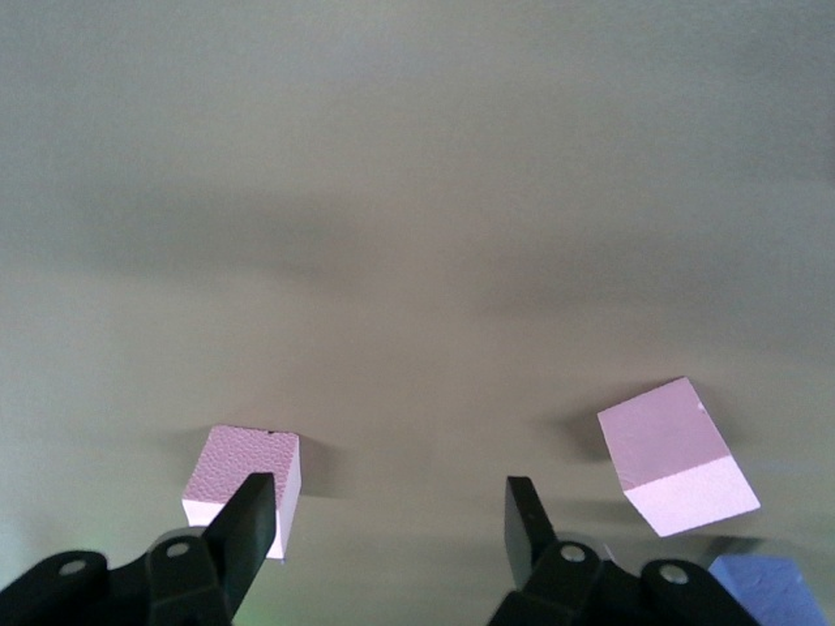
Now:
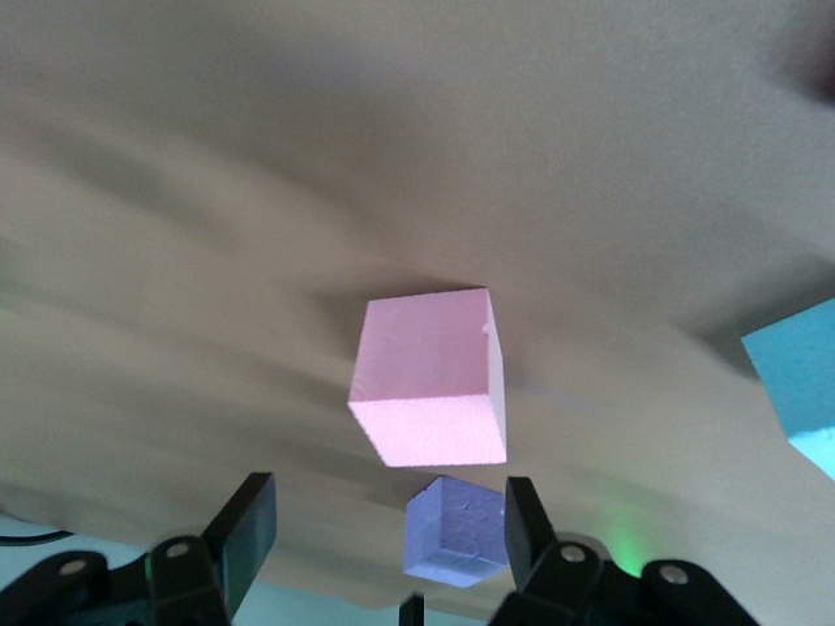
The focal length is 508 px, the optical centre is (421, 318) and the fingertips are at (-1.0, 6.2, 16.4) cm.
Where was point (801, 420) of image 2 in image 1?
out of view
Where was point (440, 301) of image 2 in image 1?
[653, 397]
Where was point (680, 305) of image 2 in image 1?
out of view
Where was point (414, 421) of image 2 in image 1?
[676, 493]
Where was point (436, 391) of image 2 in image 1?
[687, 464]
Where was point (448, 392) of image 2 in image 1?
[697, 462]
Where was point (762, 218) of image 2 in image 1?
out of view
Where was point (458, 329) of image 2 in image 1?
[679, 413]
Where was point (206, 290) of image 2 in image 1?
[478, 443]
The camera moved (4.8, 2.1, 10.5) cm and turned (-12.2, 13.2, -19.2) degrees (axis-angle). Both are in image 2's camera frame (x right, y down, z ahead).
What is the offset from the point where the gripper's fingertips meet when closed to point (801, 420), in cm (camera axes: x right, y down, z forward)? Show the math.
In image 1: out of view, so can't triangulate
Estimated depth ≈ 21.2 cm
Right of the camera ≈ 16.1 cm
Down from the camera ≈ 4.3 cm
From the fingertips = (right, down, depth) - fingertips = (16.1, 4.3, 21.2) - (-1.0, 6.2, 16.4) = (17.1, -1.9, 4.8) cm
Between the fingers? no
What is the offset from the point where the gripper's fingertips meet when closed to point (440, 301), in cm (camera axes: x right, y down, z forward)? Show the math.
In image 1: (653, 397)
Lens distortion: small
Corrected for the turn = (653, 397) rotated by (12.2, -13.2, 19.2) degrees = (504, 335)
Shift in x = 504 - 440 = 64 px
Pixels from centre = 504 - 421 = 83 px
Depth = (focal length * move right - pixels from centre * move ahead) / shift = (508 * 4.8 - 83 * 10.5) / 64 = (2438.4 - 871.5) / 64 = 1566.9 / 64 = 24.5 cm
Right of the camera = (x - centre x) * depth / focal length = (440 - 421) * 24.5 / 508 = 0.9 cm
Down from the camera = (y - centre y) * depth / focal length = (301 - 318) * 24.5 / 508 = -0.8 cm
From the fingertips = (right, down, depth) - fingertips = (0.9, -0.8, 24.5) - (-1.0, 6.2, 16.4) = (1.9, -7.0, 8.1) cm
Between the fingers? no
